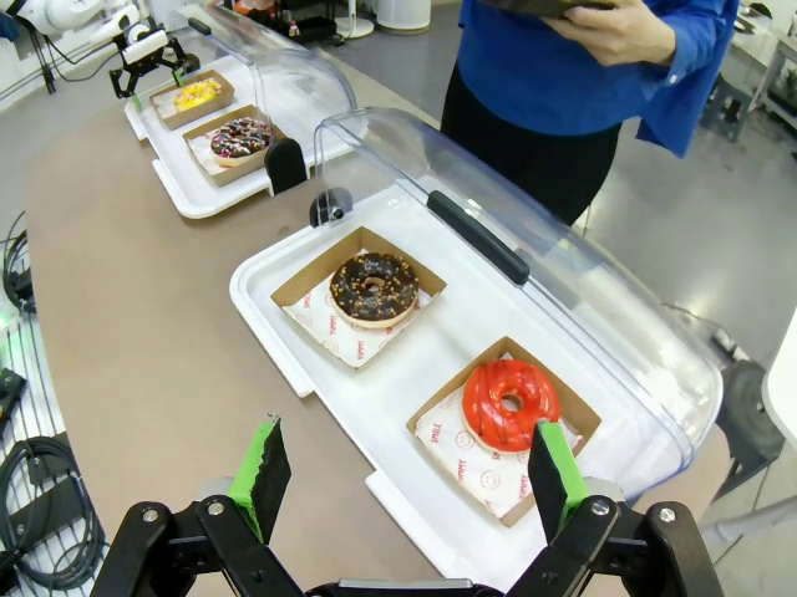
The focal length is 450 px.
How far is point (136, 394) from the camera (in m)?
0.425
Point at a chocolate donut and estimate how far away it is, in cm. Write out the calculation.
Pixel: (375, 286)
Edges: (330, 290), (417, 290)
Apparent size = 417 - 330 = 87 px
Real size ≈ 9.3 cm
Depth = focal length * real size / apparent size = 450 * 9.3 / 87 = 48.1 cm
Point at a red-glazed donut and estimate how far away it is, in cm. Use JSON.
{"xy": [502, 428], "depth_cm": 38.6}
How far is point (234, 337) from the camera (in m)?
0.471
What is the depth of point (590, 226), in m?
1.857
